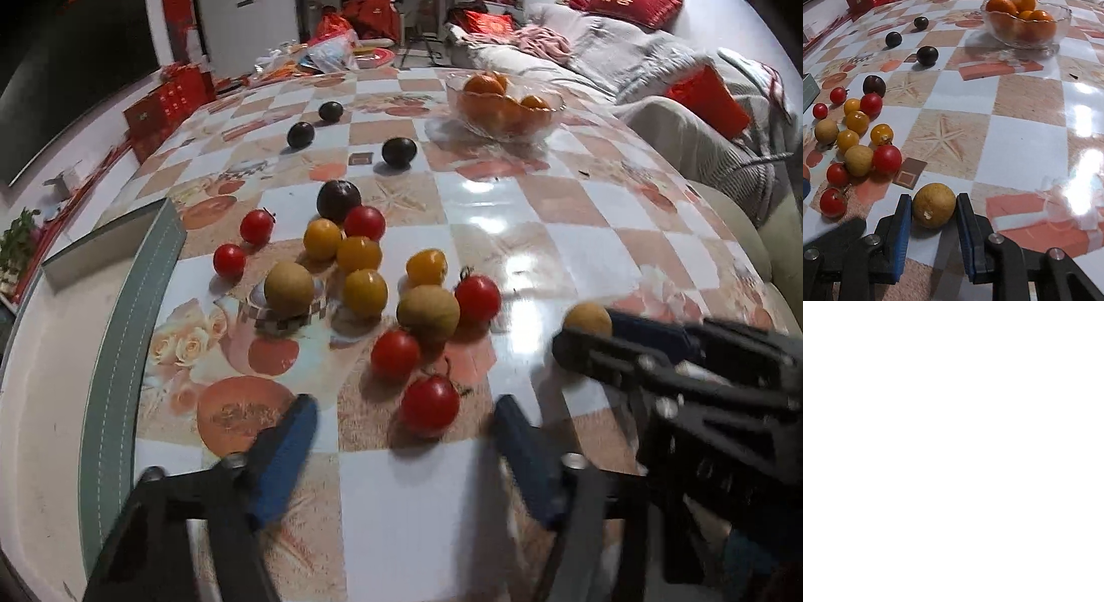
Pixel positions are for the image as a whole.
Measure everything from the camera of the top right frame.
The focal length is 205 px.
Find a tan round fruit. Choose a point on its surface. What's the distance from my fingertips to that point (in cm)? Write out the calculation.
Where the fingertips would meet: at (934, 206), depth ~ 12.9 cm
Tan round fruit: at (935, 205), depth ~ 10.8 cm
Forward = object depth - fingertip depth = 10.8 - 12.9 = -2.1 cm
Right of the fingertips ~ 0.0 cm
Down from the fingertips ~ -0.6 cm
Distance = sqrt(forward**2 + right**2 + down**2) = sqrt((-2.1)**2 + 0.0**2 + (-0.6)**2) = 2.2 cm
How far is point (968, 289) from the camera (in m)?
0.10
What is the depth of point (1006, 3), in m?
0.19
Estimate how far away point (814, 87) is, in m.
0.26
